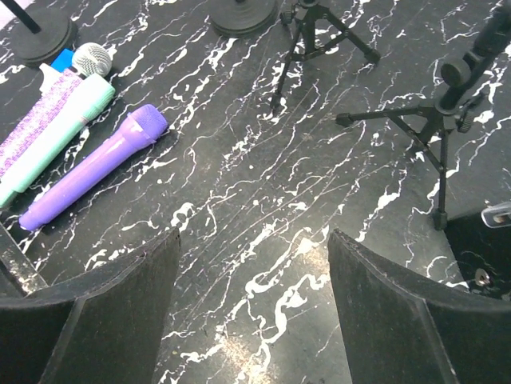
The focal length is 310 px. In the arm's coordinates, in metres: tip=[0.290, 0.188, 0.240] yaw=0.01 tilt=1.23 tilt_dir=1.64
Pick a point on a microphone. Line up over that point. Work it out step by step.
Microphone: pixel (146, 124)
Where the gripper would land: (287, 280)
Offset right in the image ≈ -0.173 m
Offset up in the image ≈ 0.195 m
Image right, in the arm's axes = (cos(yaw), sin(yaw)) = (cos(0.01), sin(0.01)) = (1.000, 0.010)
Image up, in the arm's axes = (-sin(yaw), cos(yaw)) = (-0.010, 1.000)
Move = offset right * image right + offset up * image up = -0.173 * (1.000, 0.010) + 0.195 * (-0.010, 1.000) = (-0.175, 0.193) m
New position = tip + move = (0.290, 0.188) + (-0.175, 0.193) = (0.115, 0.381) m
Length of the move = sqrt((-0.175)^2 + 0.193^2) = 0.261 m
Lined up before moving (within 0.02 m)? 0.261 >= 0.02, so no
